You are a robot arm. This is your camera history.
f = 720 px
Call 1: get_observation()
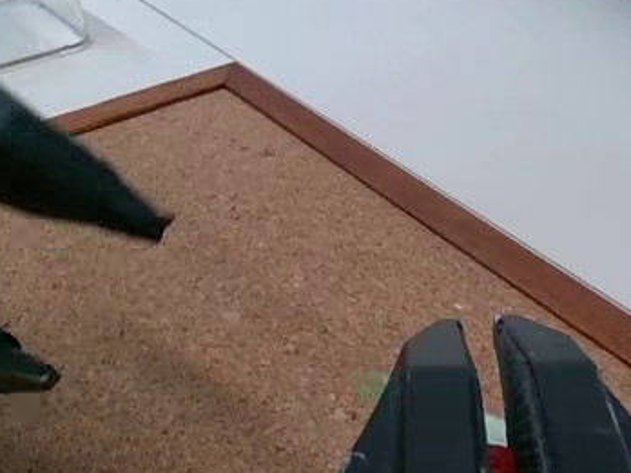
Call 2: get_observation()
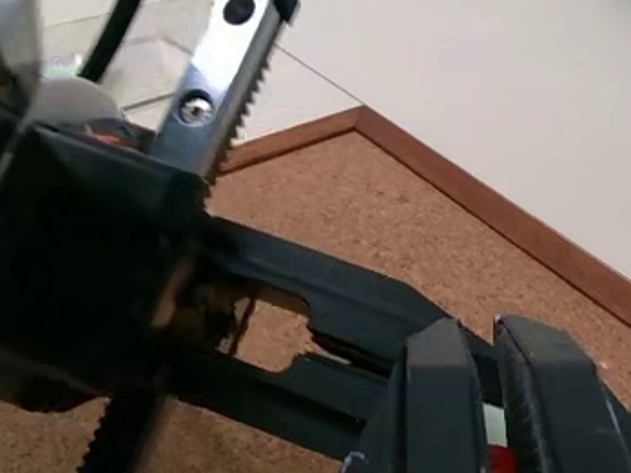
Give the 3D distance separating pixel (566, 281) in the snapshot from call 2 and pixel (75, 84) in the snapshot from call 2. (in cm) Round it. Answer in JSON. {"value_cm": 20}
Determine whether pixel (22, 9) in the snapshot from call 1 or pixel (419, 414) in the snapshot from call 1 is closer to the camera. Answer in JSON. {"value": "pixel (419, 414) in the snapshot from call 1"}
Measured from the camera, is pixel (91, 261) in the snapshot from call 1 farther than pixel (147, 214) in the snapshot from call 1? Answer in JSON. {"value": true}
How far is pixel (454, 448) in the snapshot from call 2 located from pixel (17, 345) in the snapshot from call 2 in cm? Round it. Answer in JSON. {"value_cm": 7}
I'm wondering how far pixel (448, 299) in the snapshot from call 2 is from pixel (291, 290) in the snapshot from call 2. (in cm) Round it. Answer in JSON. {"value_cm": 15}
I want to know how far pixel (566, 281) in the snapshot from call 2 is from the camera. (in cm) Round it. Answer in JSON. {"value_cm": 27}
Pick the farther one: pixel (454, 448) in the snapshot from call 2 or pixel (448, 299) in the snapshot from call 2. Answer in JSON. {"value": "pixel (448, 299) in the snapshot from call 2"}
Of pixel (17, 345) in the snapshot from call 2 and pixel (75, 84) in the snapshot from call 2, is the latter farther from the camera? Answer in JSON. {"value": true}
